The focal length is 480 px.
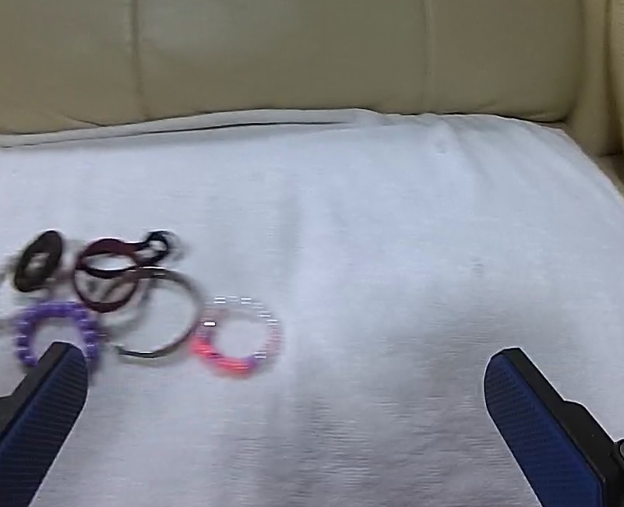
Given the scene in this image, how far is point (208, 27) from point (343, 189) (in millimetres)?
199

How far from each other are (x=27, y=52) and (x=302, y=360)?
0.427 m

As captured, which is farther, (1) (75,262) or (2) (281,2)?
(2) (281,2)

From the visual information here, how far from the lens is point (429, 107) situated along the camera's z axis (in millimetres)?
434

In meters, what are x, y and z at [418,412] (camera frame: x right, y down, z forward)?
(0.053, 0.079, 0.223)

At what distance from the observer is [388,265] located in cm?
29.2

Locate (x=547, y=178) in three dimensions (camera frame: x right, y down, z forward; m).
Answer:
(0.193, -0.057, 0.354)

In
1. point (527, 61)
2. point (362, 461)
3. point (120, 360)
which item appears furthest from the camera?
point (527, 61)

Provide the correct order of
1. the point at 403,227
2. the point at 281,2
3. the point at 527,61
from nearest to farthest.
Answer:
the point at 403,227 < the point at 281,2 < the point at 527,61

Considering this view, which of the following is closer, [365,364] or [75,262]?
[365,364]

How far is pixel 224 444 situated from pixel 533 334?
17.5 cm

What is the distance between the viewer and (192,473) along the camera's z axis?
0.202 meters

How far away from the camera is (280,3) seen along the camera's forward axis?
15.27 inches

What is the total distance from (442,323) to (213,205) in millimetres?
179

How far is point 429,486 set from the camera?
0.642ft

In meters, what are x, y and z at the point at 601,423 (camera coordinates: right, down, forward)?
(0.150, 0.091, 0.205)

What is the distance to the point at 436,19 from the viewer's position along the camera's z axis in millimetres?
403

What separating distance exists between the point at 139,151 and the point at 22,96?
173 mm

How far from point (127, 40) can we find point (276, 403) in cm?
35.2

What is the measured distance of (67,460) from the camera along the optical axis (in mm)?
201

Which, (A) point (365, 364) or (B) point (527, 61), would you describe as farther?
(B) point (527, 61)

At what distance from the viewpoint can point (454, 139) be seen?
0.392 metres

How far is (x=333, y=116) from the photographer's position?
0.420m
